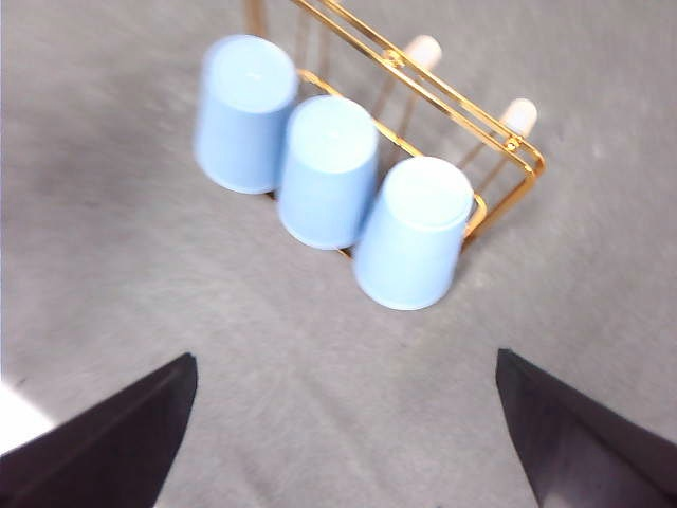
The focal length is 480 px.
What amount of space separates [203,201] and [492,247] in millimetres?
274

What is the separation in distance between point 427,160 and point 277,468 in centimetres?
26.4

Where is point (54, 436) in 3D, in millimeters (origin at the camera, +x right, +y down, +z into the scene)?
(-51, 32, 83)

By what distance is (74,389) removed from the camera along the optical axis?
0.384 m

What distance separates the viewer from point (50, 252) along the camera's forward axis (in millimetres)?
414

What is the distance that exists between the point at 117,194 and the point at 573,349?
1.426 feet

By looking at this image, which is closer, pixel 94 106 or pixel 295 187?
pixel 295 187

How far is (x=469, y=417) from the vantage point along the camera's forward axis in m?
0.405

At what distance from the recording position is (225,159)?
0.351 m

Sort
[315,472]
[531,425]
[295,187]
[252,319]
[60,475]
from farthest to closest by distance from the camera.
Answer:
[252,319] → [315,472] → [295,187] → [531,425] → [60,475]

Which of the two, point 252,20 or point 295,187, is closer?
point 295,187

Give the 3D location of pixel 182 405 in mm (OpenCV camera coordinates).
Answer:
(-39, 36, 112)

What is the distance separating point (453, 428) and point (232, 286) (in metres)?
0.224

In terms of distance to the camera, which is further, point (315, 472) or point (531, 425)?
point (315, 472)

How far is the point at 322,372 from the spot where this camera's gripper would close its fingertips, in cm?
29.2

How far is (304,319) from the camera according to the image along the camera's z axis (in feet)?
1.368

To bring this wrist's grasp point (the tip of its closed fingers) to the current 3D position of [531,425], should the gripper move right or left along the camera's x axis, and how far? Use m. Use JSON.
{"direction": "right", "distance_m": 0.039}

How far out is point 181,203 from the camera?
0.438m

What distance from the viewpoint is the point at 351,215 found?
347mm

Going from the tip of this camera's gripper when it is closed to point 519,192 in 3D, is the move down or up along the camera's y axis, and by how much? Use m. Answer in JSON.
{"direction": "up", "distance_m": 0.069}

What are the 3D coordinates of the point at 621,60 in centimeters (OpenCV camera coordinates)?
(30.3, -21.2, 52.8)

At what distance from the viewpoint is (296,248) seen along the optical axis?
436 millimetres

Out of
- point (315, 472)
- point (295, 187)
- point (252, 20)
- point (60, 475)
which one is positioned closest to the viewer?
point (60, 475)

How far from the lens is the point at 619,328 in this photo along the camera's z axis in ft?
1.442

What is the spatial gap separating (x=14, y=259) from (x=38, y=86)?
0.566ft

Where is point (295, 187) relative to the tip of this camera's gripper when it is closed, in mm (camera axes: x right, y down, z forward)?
(-37, -75, 207)

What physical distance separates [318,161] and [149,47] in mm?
290
